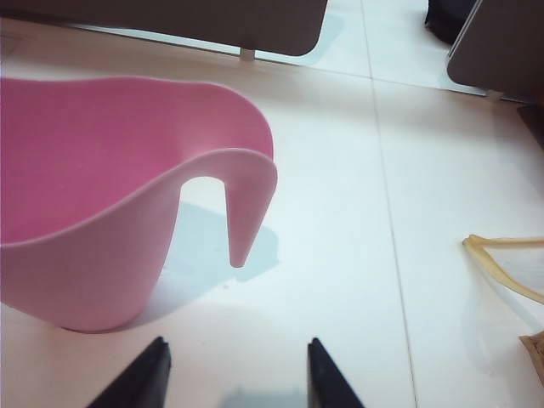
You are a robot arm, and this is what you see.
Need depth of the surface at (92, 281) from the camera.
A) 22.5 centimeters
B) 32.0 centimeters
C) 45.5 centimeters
A

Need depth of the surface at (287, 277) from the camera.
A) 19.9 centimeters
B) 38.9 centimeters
B

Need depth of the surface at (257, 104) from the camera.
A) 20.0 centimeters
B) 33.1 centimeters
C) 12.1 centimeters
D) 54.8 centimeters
D

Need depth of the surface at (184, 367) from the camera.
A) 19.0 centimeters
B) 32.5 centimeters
B

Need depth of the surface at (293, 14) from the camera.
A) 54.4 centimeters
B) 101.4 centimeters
A

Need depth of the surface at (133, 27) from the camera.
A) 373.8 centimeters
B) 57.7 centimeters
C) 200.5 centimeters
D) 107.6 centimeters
B

